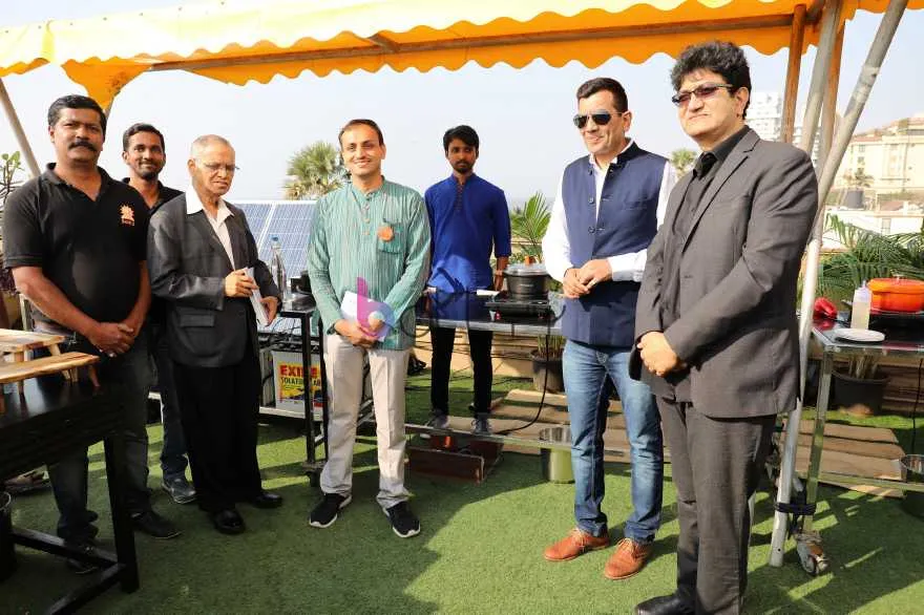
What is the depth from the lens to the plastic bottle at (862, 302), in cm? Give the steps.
Edge pixels: (864, 281), (859, 329)
Physical size across the line of sight ≈ 21.9 cm
Size in pixels = √((864 - 859)² + (329 - 281)²) = 48 px
Focal length ≈ 630 px
Depth = focal length · physical size / size in pixels = 630 · 21.9 / 48 = 287.4 cm
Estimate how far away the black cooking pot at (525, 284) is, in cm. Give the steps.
Edge pixels: (505, 281), (551, 281)
Physical size across the line of sight ≈ 24.5 cm
Size in pixels = 551 - 505 = 46 px
Depth = focal length · physical size / size in pixels = 630 · 24.5 / 46 = 335.5 cm
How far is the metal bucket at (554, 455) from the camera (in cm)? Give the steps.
Edge pixels: (554, 425), (558, 484)
Physical size across the line of sight ≈ 35.0 cm
Size in pixels = √((558 - 554)² + (484 - 425)²) = 59 px
Depth = focal length · physical size / size in pixels = 630 · 35.0 / 59 = 373.7 cm
